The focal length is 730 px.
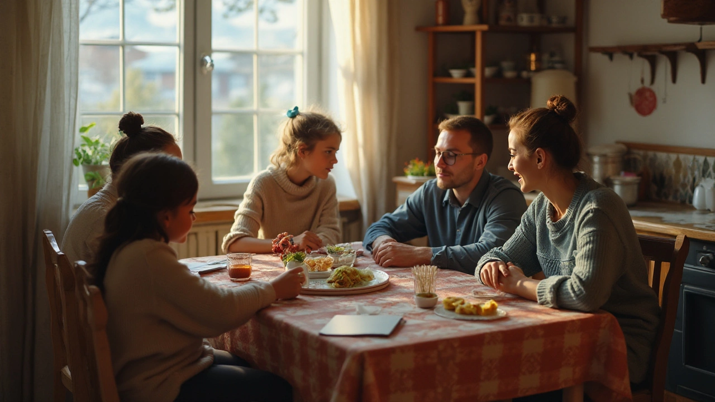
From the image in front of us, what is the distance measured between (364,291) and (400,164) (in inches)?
95.1

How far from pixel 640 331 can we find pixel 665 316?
9cm

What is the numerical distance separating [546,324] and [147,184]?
1039 mm

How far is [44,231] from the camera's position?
2.29 meters

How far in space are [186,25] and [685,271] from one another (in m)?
2.72

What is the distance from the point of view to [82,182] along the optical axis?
3742 mm

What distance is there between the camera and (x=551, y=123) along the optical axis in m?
2.16

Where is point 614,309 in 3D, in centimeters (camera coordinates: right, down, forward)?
(72, 30, 206)

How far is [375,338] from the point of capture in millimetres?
1666

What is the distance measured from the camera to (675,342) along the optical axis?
3.19 meters

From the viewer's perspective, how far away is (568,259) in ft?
6.93

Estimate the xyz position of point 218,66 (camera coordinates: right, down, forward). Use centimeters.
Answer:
(-77, -74, 404)

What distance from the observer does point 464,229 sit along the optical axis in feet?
9.38

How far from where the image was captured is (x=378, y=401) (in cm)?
159

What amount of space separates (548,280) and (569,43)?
2786mm

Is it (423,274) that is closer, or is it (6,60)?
(423,274)

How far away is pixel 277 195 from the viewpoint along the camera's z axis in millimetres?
3031

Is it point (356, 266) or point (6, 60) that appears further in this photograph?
point (6, 60)

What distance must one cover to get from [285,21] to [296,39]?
131 millimetres

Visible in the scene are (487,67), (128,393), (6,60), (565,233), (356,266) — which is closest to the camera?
(128,393)

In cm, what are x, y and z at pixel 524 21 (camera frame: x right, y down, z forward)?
(96, -103, 421)

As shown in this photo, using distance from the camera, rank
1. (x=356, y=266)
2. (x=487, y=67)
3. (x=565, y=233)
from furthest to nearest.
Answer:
1. (x=487, y=67)
2. (x=356, y=266)
3. (x=565, y=233)

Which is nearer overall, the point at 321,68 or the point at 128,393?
the point at 128,393
